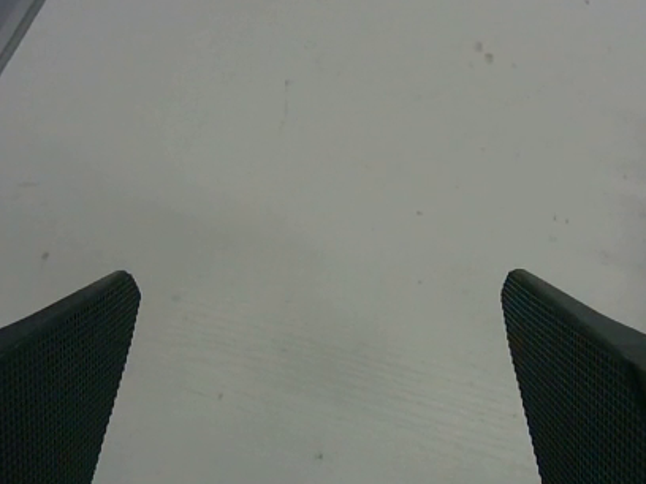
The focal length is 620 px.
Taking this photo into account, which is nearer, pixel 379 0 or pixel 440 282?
pixel 440 282

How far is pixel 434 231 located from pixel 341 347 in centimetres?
9.1

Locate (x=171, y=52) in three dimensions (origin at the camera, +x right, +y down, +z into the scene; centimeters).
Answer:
(-10.2, -12.7, 41.3)

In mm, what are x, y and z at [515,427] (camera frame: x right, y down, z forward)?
(106, 103, 340)

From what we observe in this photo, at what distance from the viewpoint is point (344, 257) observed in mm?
369

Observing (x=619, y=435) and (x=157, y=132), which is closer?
(x=619, y=435)

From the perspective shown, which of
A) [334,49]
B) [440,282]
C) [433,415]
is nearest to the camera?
[433,415]

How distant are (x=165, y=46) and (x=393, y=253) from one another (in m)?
0.208

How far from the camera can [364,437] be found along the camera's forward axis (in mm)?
335

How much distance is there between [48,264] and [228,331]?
0.112 m

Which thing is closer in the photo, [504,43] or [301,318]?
[301,318]

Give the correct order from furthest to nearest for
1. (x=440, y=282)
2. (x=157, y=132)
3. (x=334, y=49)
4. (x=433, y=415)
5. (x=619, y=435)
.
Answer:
(x=334, y=49), (x=157, y=132), (x=440, y=282), (x=433, y=415), (x=619, y=435)

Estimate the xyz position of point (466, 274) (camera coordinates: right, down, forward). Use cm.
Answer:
(8.6, 1.9, 36.9)

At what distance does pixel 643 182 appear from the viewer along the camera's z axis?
39.6cm

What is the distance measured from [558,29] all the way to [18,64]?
1.227 ft

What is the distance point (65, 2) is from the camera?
16.65 inches

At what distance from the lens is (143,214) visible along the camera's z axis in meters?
0.373

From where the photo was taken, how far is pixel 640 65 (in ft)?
1.405

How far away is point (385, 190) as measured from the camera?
385mm

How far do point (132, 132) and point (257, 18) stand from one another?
0.392 feet

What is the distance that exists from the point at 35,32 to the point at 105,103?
0.077 metres

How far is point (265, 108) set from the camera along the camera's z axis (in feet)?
1.318

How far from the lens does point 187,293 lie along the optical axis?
1.173 feet
